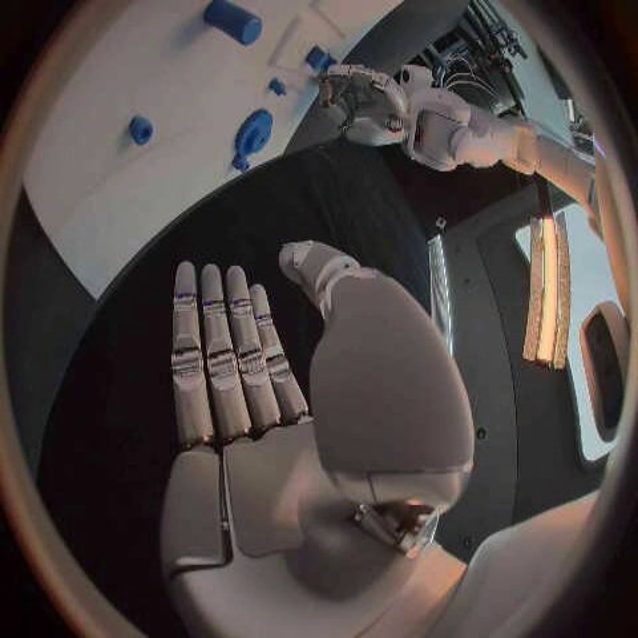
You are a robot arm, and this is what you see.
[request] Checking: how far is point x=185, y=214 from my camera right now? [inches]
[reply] 7 in.
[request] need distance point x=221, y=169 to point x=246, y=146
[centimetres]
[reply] 4 cm.
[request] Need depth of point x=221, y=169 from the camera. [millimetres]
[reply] 194 mm.
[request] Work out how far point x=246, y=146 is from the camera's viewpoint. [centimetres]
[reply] 19 cm.
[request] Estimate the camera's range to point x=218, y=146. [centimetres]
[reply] 16 cm.
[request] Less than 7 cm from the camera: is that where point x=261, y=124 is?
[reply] No.
